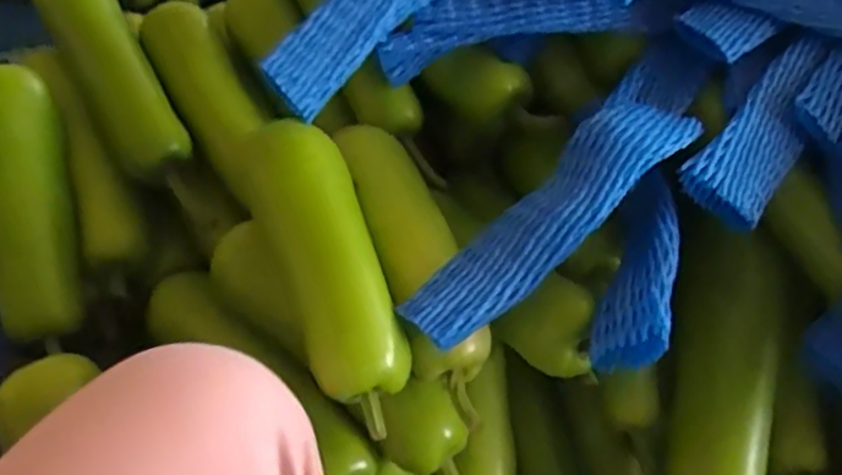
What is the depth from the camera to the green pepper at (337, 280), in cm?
46.6
